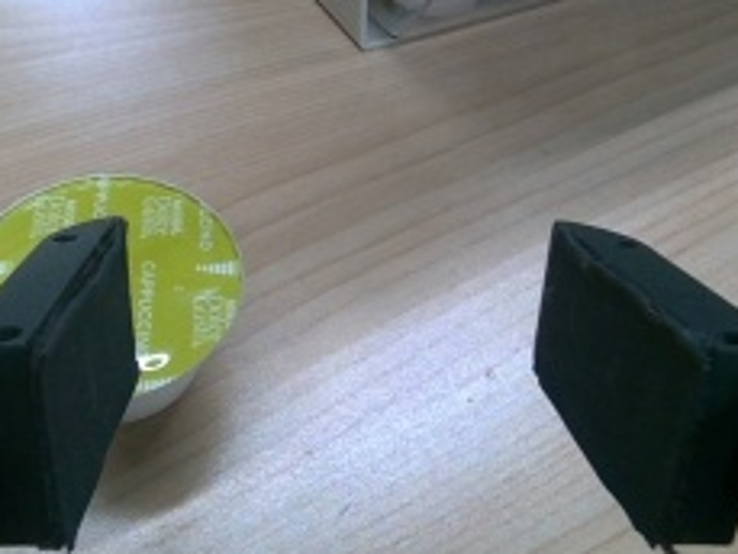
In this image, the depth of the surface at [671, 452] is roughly 79 millimeters.
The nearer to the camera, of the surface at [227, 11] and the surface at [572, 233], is the surface at [572, 233].
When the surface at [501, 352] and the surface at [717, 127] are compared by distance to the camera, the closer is the surface at [501, 352].
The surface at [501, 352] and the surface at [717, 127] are 127 millimeters apart.
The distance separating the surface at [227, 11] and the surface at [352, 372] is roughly 147 millimeters.
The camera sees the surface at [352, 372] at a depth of 168 millimeters.
